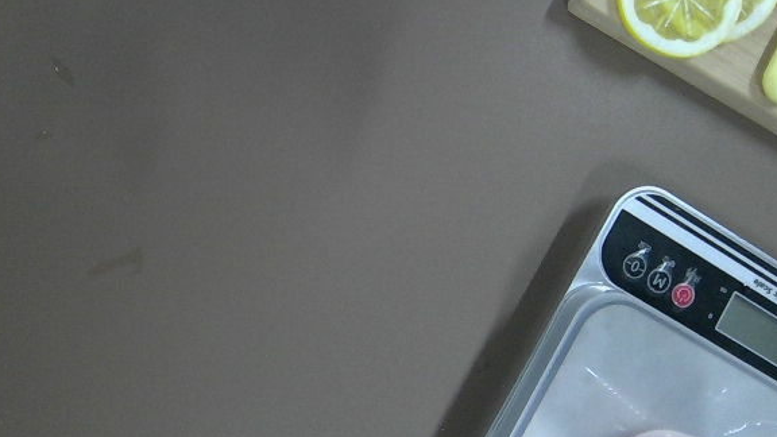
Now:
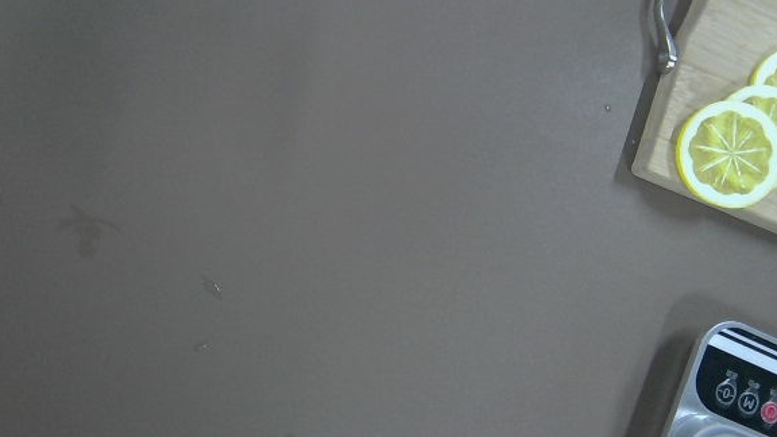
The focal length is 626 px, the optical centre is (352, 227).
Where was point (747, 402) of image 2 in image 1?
[658, 280]
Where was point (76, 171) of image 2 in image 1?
out of view
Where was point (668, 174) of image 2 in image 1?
[605, 9]
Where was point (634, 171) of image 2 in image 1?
[570, 8]
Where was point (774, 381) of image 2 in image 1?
[693, 261]
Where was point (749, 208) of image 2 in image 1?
[692, 60]
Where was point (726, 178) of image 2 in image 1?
[671, 21]
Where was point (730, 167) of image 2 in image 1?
[678, 8]
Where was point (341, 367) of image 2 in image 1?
[204, 183]
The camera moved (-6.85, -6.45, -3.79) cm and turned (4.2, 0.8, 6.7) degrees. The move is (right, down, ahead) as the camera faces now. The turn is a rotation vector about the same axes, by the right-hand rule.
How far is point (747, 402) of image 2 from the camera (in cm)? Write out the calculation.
Same point in image 1: (658, 280)
Lens distortion: small
Corrected for the turn = (658, 280) rotated by (-4.2, -0.8, -6.7) degrees = (656, 290)
Shift in y = 290 - 402 = -112 px
Pixels from centre = 290 - 227 = 63 px
Depth = (focal length · move down - pixels from centre · move ahead) / shift = (626 · (-6.45) - 63 · (-3.79)) / (-112) = (-4037.7 - (-238.77)) / (-112) = -3798.93 / (-112) = 33.9 cm
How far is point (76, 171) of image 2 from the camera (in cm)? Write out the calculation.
Same point in image 1: out of view, so can't triangulate
Depth by eye ≈ 31.5 cm
